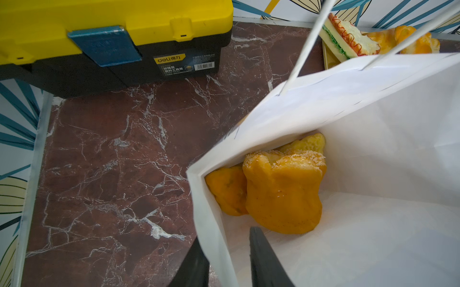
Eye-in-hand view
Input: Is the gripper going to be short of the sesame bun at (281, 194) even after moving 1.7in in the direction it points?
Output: yep
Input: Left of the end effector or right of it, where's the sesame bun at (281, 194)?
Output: right
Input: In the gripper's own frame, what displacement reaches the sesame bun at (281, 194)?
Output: right 2.2in, down 1.5in and forward 2.7in
